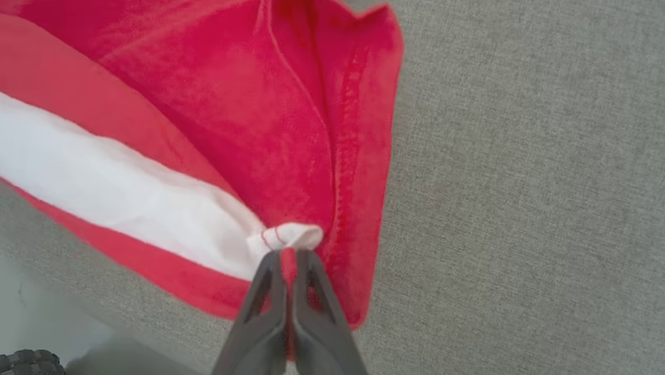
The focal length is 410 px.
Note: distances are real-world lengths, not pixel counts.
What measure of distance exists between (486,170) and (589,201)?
0.043m

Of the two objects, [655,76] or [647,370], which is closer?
[647,370]

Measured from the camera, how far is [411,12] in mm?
200

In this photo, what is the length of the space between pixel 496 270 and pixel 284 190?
0.325 feet

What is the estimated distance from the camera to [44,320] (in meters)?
0.221

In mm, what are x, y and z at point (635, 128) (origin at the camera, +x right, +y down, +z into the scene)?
(126, -24, 178)

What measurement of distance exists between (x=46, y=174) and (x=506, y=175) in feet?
0.599

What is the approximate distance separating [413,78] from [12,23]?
0.198m

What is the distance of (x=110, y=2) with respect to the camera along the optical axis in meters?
0.222

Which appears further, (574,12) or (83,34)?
(83,34)

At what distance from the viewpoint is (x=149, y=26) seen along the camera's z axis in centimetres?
21.8

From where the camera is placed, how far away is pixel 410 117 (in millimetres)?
190

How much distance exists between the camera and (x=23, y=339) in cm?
22.4

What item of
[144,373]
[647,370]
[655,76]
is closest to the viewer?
[647,370]

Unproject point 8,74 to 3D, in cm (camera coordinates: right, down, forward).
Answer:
(-13.3, -4.7, 15.9)

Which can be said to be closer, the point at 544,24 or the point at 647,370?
the point at 647,370

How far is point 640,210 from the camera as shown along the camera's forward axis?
0.171 m

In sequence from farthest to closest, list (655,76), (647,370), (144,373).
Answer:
(144,373)
(655,76)
(647,370)

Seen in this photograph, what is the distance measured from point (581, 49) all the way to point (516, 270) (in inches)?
3.97

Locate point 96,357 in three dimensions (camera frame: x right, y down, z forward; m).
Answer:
(-0.133, 0.096, 0.212)

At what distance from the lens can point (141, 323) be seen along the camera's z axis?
198 millimetres

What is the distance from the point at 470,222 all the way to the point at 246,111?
0.116 metres

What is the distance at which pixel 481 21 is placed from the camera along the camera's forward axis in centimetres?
19.5
